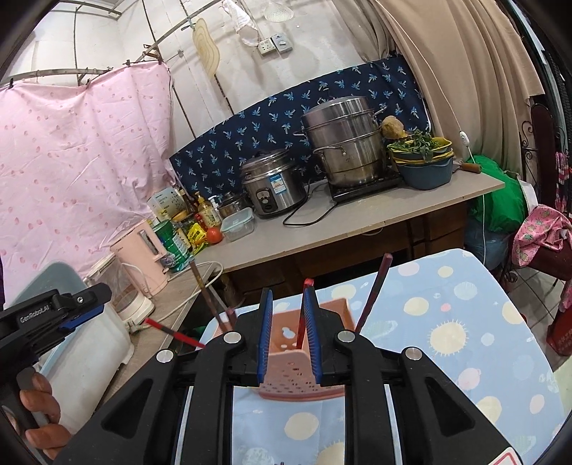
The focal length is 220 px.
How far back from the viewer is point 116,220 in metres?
0.744

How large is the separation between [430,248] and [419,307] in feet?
1.705

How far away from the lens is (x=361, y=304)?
1.337 ft

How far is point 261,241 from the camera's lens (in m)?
0.793

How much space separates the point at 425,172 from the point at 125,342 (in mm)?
993

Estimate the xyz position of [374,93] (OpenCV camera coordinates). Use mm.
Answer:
(435, -738, 872)

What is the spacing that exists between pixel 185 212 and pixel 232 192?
28.8 cm

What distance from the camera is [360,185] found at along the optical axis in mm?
769

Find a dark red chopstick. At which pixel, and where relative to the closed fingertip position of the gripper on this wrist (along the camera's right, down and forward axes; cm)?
(374,290), offset (7.9, 1.0, 6.2)

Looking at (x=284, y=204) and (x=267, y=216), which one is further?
(x=267, y=216)

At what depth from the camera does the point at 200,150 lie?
3.681 ft

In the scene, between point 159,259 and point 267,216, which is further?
point 267,216

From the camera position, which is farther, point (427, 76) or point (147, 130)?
point (147, 130)

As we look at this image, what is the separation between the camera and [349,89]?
2.903 feet

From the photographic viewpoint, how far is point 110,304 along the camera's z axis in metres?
0.414

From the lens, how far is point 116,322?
15.58 inches

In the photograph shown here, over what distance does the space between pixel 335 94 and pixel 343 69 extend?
15.8 cm

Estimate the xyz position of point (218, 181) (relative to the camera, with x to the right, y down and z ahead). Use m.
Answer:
(-0.407, -0.345, 1.230)
